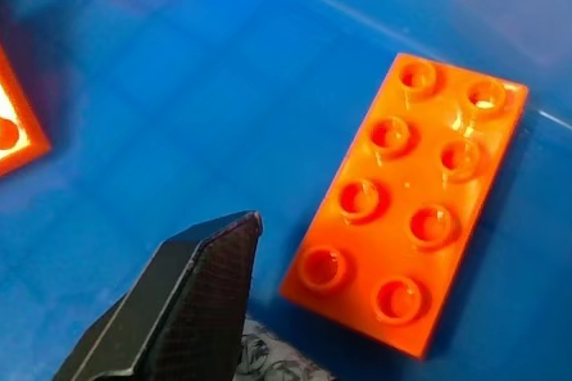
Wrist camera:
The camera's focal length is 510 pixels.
**How far does the flat orange brick extend at its longest? I need it in inches.**
Best guess, 2.4 inches.

**how wide would u say the flat orange brick is
I need it in inches.**
The flat orange brick: about 1.2 inches.

**If I'm looking through this camera, how far away is the flat orange brick? I need it in inches.**
About 4.0 inches from the camera.

